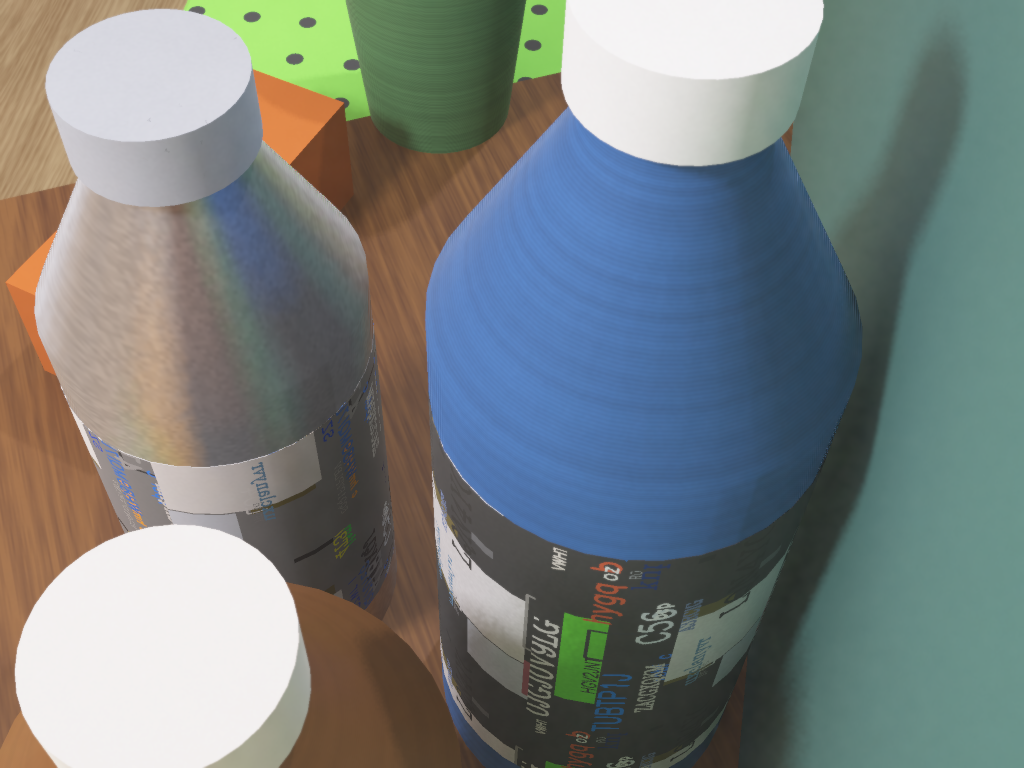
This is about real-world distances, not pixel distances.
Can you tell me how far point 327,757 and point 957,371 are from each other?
0.088 metres

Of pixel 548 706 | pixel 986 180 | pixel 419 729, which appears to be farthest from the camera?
pixel 548 706

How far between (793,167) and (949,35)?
0.038 meters

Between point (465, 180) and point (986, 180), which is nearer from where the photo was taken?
point (986, 180)

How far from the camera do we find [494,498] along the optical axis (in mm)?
193

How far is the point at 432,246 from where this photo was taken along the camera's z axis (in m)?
0.379

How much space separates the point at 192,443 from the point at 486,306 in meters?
0.067

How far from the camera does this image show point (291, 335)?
211 mm

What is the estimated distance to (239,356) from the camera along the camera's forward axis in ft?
0.680

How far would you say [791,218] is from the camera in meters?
0.168

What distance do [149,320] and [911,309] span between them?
116 mm

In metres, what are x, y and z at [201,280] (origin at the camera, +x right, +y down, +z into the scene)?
(-0.049, -0.016, 0.200)

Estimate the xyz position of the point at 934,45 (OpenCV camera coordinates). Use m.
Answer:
(0.065, -0.052, 0.198)

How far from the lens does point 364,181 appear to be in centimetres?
39.5

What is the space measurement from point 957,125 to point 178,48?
11.3 cm

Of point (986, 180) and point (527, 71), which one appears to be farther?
point (527, 71)

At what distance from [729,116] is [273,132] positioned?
9.09 inches

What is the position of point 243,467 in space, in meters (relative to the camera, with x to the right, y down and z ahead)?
(-0.047, 0.015, 0.224)

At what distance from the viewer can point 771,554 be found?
0.679 ft

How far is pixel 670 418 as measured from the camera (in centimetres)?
17.1

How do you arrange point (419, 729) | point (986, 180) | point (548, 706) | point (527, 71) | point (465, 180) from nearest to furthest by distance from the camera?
point (986, 180), point (419, 729), point (548, 706), point (465, 180), point (527, 71)

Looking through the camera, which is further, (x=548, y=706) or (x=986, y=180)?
(x=548, y=706)

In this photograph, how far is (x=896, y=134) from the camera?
0.218 meters
